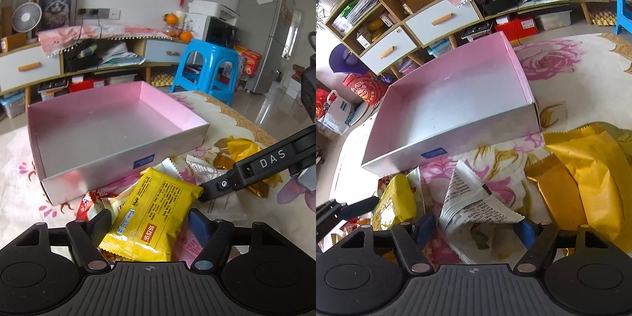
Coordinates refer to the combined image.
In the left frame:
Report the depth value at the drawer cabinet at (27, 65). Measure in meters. About 0.668m.
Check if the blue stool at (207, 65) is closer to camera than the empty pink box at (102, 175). No.
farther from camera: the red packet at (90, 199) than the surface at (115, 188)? No.
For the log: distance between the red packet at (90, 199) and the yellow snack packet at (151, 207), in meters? Straight line: 0.059m.
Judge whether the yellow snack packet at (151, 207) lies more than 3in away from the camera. Yes.
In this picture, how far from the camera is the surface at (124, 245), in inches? About 5.1in.
